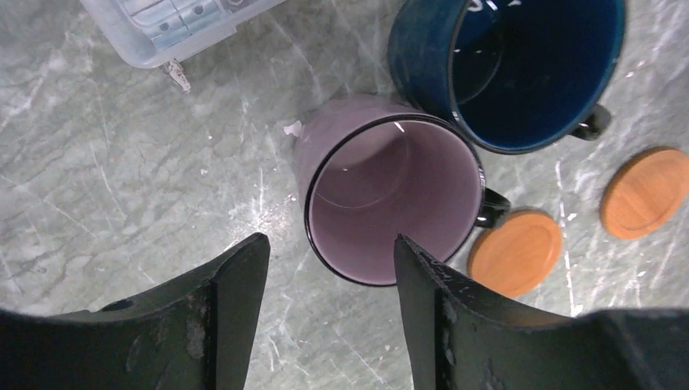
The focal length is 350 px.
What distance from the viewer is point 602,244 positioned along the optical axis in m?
0.338

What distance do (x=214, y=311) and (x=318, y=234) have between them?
0.269 ft

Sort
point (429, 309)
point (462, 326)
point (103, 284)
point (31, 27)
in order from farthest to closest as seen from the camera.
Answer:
point (103, 284) → point (31, 27) → point (429, 309) → point (462, 326)

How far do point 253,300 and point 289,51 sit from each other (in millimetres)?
147

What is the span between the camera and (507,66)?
22.0cm

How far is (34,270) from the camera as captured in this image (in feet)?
0.731

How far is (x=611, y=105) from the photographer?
274 mm

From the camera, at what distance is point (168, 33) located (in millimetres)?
165

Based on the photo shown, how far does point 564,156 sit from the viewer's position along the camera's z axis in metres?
0.284

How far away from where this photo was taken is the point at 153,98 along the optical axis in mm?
199

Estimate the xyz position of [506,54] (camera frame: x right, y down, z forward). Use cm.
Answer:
(10.4, -9.0, 22.1)

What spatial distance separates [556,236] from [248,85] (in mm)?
286

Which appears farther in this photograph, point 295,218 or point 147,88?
point 295,218

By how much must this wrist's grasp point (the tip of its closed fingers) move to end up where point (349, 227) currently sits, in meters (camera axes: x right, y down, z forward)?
(0.010, 0.002, 0.070)

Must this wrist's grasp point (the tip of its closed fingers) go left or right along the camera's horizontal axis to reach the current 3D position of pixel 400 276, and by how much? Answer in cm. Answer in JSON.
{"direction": "right", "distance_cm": 2.7}

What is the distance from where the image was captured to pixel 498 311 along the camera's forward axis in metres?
0.069

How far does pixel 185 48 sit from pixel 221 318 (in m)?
0.130

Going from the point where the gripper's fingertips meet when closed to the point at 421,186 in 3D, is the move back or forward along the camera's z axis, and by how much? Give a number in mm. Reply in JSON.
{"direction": "forward", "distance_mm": 72}

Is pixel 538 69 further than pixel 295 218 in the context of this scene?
No

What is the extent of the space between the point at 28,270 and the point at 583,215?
1.416ft

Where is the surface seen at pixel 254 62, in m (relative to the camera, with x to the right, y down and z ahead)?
(-0.052, -0.079, 0.204)

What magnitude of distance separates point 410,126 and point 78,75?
0.620 feet

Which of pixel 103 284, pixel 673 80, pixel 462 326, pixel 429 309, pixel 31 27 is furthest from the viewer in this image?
pixel 673 80

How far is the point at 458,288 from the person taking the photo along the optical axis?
0.285 ft

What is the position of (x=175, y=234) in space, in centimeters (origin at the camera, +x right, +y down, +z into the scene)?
(-11.3, 2.5, 23.5)

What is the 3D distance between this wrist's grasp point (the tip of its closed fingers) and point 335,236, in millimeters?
46

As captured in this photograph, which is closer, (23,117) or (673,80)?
(23,117)
